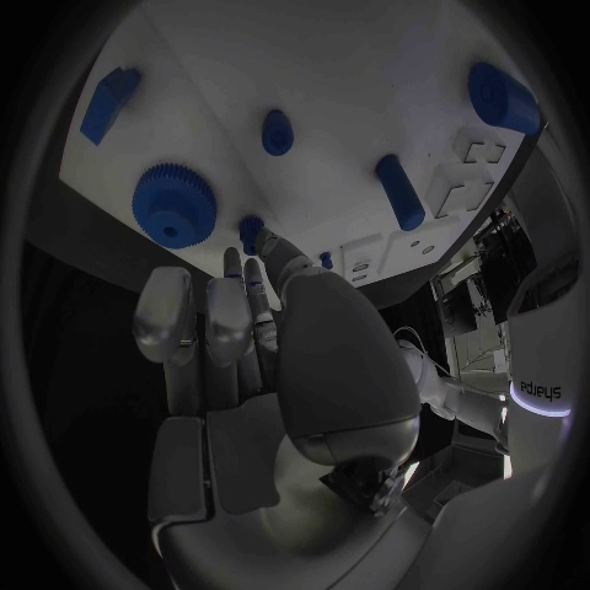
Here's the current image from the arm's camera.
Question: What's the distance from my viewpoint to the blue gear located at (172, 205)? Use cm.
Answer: The blue gear located at (172, 205) sits about 8.0cm away.

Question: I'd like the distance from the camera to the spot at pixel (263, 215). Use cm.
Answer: Approximately 13.0cm.

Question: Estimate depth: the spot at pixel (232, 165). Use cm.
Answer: It's roughly 8.7cm from the lens.

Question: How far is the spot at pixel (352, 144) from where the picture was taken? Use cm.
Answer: I'd estimate 7.4cm.

